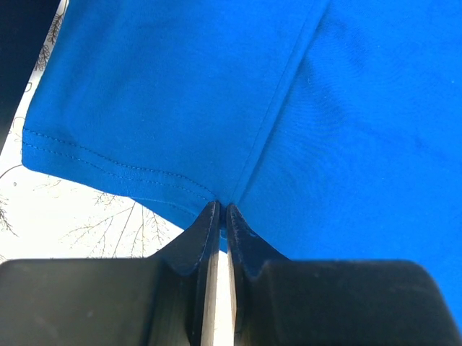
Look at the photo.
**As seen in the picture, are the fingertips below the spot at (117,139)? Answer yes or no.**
yes

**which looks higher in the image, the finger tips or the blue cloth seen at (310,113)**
the blue cloth seen at (310,113)

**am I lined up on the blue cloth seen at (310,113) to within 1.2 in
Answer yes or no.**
no

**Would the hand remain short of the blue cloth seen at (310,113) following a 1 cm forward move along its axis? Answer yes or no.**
yes

